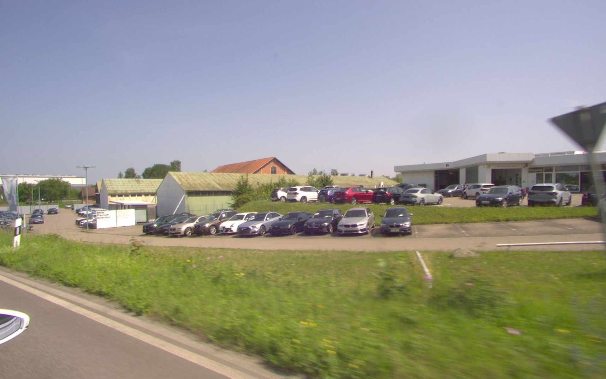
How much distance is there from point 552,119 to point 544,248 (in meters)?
10.7

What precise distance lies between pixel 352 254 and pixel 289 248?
152 inches

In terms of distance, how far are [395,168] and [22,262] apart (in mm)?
63499

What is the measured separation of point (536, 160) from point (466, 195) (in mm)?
15617

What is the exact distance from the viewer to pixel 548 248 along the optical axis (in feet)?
39.2

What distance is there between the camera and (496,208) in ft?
69.8

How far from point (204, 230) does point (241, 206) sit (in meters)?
8.90

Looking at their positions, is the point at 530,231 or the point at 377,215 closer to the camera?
the point at 530,231

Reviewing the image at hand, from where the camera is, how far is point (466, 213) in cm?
2129

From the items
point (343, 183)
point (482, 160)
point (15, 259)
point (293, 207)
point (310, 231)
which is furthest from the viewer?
point (343, 183)

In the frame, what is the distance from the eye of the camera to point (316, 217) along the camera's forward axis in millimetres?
21514

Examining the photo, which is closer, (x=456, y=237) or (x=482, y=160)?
(x=456, y=237)

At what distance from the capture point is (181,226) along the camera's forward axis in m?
25.6

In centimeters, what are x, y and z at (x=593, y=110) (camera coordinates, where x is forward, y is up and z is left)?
(329, 87, -308)

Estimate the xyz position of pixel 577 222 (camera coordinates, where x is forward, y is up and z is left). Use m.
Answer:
(17.73, -1.49, -15.70)

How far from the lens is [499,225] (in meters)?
18.4

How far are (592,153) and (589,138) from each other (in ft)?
0.52

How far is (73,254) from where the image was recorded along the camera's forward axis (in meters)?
6.92

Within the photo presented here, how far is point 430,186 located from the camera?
198 feet

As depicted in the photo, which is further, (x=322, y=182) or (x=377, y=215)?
(x=322, y=182)

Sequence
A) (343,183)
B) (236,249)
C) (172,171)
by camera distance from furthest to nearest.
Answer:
(343,183)
(172,171)
(236,249)

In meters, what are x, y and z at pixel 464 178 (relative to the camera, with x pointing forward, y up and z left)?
(51.36, 2.58, -26.73)

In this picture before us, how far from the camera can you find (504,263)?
9.42 m
